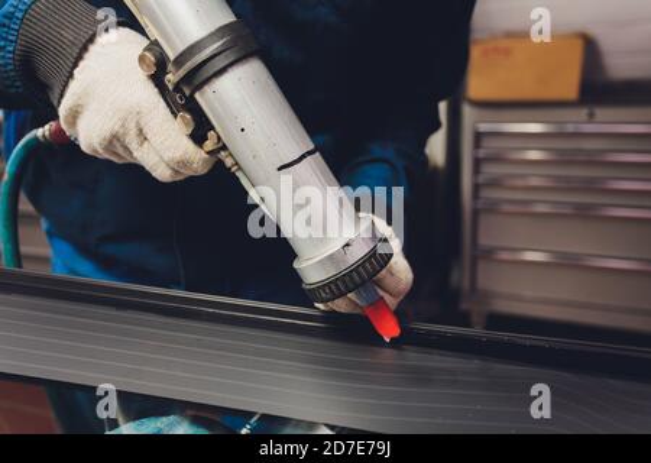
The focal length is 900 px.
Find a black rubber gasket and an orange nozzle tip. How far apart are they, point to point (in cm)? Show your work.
Black rubber gasket: at (216, 58), depth: about 68.4 cm
Orange nozzle tip: at (384, 320), depth: about 76.4 cm
Offset across the image: about 24.5 cm
Depth offset = 76.4 - 68.4 = 8.0 cm
Straight-line distance = sqrt(offset across the image^2 + depth offset^2) = sqrt(24.5^2 + 8.0^2) = 25.8 cm
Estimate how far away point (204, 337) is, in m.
0.780
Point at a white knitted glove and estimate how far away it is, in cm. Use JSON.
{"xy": [126, 113], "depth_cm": 74.3}
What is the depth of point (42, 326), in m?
0.791
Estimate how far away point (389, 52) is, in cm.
101.5
